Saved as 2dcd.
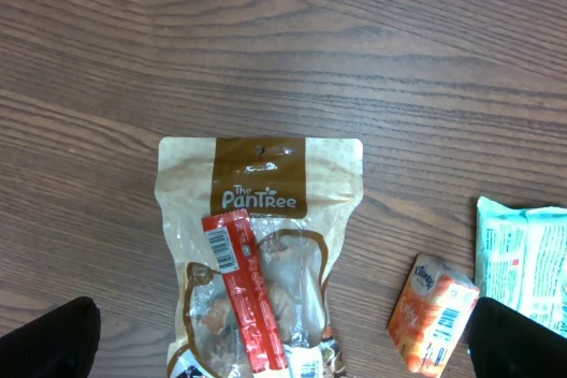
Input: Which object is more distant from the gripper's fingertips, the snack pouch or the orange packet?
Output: snack pouch
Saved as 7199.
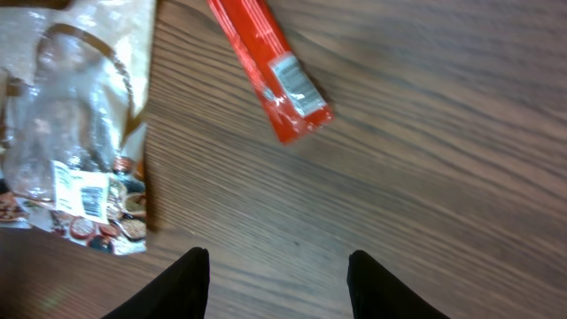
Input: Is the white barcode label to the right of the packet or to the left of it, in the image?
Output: right
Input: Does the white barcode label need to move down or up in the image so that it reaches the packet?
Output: up
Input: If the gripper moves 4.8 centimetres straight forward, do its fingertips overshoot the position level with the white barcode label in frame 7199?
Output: No
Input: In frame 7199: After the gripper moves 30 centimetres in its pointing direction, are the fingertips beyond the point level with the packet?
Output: Yes
